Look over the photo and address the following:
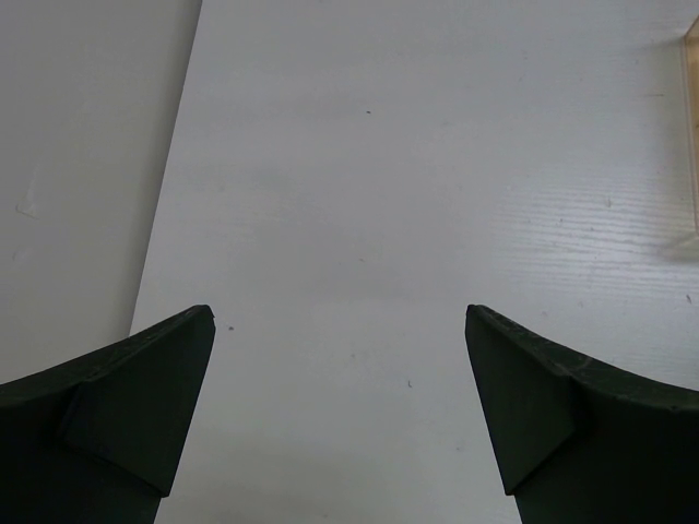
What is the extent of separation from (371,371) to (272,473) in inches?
4.18

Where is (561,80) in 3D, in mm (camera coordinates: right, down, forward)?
(160, -143, 323)

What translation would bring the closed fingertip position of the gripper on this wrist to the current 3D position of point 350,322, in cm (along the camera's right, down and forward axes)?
(0.4, 2.5, 17.4)

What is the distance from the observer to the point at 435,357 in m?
0.305

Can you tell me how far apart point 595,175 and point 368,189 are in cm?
16.6

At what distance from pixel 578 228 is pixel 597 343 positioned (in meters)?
0.080

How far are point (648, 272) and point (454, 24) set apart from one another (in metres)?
0.244

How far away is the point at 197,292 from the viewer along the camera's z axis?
357 millimetres

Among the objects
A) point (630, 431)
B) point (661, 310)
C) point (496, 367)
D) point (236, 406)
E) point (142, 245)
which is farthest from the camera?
point (142, 245)

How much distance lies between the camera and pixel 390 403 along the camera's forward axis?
306mm

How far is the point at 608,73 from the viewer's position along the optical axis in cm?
31.6

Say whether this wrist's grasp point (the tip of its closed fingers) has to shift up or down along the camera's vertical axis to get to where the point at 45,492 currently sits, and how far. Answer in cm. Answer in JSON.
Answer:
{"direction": "down", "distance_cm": 2.2}

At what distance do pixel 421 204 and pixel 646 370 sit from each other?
188 millimetres

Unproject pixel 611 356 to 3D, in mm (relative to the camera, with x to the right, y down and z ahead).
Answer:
(171, 59, 280)

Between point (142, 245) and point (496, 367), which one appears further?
point (142, 245)

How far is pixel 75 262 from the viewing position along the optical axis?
0.346 meters

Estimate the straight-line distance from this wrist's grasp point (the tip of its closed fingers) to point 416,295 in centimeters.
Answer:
17.5

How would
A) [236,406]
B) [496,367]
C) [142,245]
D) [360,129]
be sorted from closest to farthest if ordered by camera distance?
1. [496,367]
2. [236,406]
3. [360,129]
4. [142,245]

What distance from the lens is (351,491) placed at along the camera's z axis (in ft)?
0.986

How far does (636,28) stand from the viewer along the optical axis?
31.8cm

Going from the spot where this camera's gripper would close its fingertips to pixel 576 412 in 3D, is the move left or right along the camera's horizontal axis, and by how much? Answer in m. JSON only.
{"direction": "right", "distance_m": 0.046}

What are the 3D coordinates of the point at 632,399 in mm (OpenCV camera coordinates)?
(43, 20, 65)

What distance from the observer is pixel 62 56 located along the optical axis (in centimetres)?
35.4

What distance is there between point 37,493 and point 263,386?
0.265 meters

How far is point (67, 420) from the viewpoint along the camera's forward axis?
0.250 ft

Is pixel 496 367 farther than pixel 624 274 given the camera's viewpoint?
No
